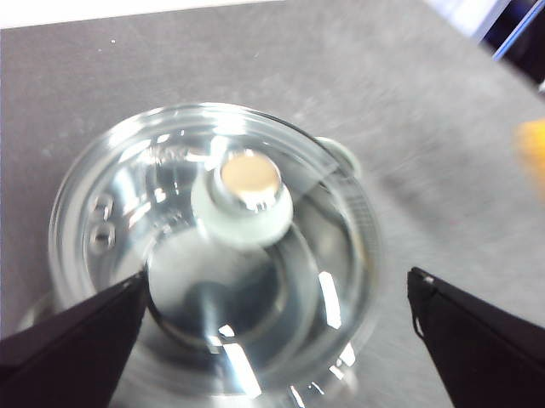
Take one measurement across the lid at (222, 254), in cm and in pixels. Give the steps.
Real span ~ 23.4 cm
Endpoints: (50, 254), (377, 254)
Span in pixels = 377 - 50 = 327 px
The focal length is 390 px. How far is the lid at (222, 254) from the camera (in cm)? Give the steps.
Distance from the camera = focal length * real span / span in pixels = 390 * 23.4 / 327 = 27.9 cm
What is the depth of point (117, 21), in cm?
58.9
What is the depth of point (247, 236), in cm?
25.4
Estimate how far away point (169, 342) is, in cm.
31.7
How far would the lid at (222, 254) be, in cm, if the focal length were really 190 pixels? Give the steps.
Distance from the camera = focal length * real span / span in pixels = 190 * 23.4 / 327 = 13.6 cm
